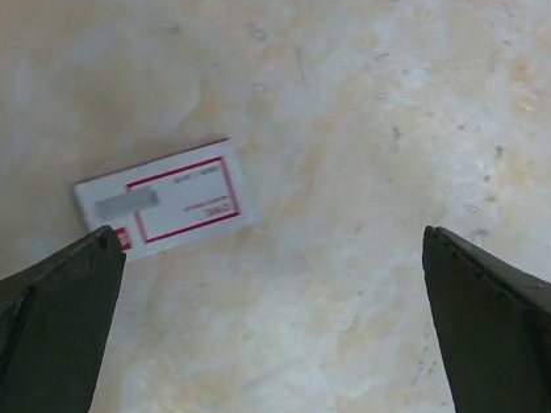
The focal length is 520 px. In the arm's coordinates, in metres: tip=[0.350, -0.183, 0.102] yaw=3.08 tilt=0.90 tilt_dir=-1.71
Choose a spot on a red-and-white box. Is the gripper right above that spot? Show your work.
Red-and-white box: pixel (186, 197)
Spot straight below the gripper: (258, 221)
Offset right in the picture ≈ -0.032 m
Offset up in the picture ≈ 0.011 m
Picture right, in the arm's axes = (cos(yaw), sin(yaw)) = (cos(3.08), sin(3.08)) = (-0.998, 0.062)
Picture up, in the arm's axes = (-sin(yaw), cos(yaw)) = (-0.062, -0.998)
Move = offset right · picture right + offset up · picture up = -0.032 · (-0.998, 0.062) + 0.011 · (-0.062, -0.998) = (0.031, -0.013) m
New position = tip + move = (0.350, -0.183) + (0.031, -0.013) = (0.381, -0.196) m
Length of the move = √(0.031² + (-0.013)²) = 0.034 m
Lined up (within 0.02 m)? 0.034 ≥ 0.02, so no
